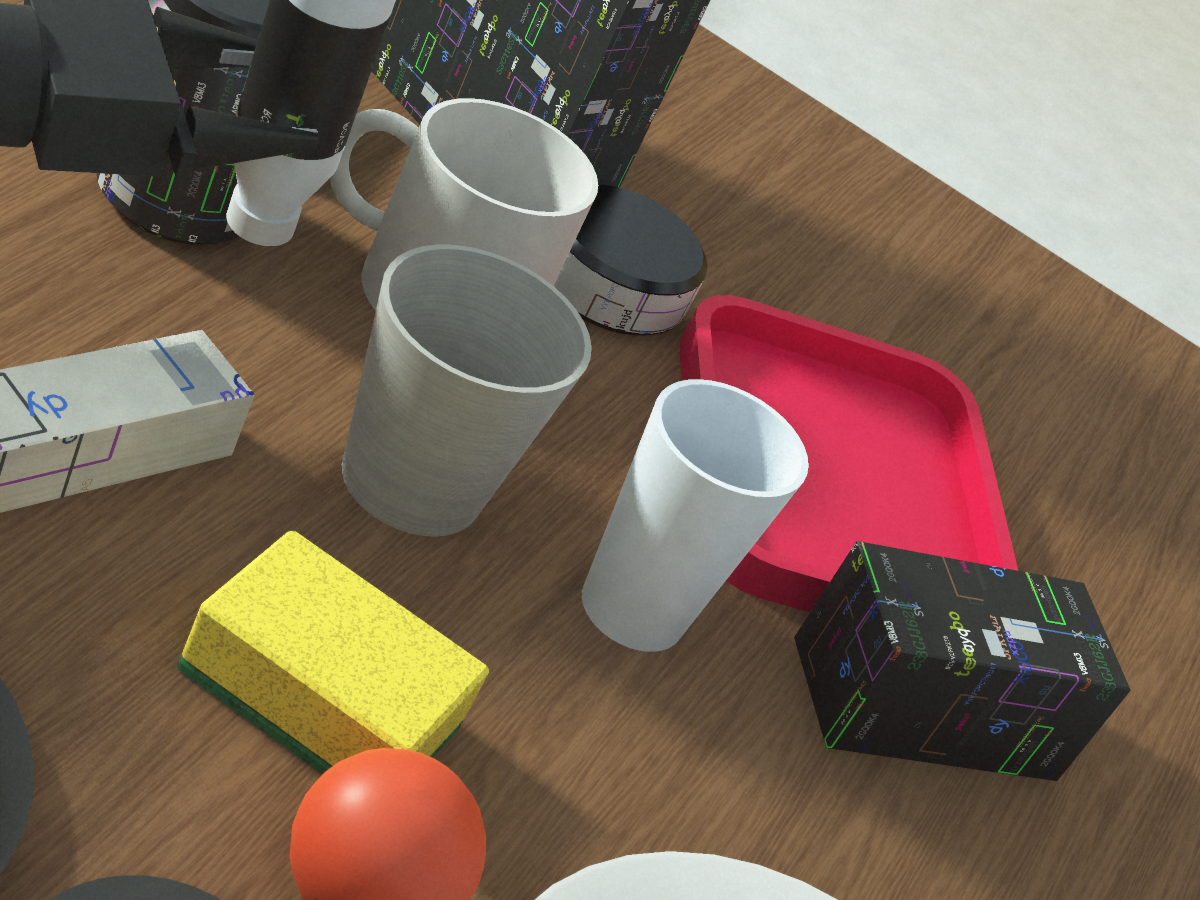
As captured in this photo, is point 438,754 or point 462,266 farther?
point 462,266

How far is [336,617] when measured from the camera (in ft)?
2.597

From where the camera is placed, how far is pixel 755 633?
3.069ft

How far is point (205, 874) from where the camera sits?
2.394ft

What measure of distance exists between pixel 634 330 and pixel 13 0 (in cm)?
35.6

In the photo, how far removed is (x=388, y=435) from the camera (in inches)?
34.03

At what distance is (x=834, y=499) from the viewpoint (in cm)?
102.6

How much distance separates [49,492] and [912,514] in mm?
427

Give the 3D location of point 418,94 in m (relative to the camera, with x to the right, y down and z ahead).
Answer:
(-0.097, -0.189, 1.131)

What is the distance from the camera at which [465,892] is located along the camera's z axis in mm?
711

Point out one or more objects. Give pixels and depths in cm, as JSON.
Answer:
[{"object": "cup", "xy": [440, 414], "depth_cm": 84.4}]

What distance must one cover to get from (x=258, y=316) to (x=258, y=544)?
0.147m

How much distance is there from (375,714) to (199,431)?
16.3 centimetres

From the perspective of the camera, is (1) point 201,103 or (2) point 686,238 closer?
(1) point 201,103

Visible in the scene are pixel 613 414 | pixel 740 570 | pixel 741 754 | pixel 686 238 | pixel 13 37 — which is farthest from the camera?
pixel 686 238

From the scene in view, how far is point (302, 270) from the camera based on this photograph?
1.002 m

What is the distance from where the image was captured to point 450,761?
0.811m

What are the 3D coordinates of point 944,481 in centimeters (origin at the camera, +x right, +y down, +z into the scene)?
(17.4, 1.6, 107.4)
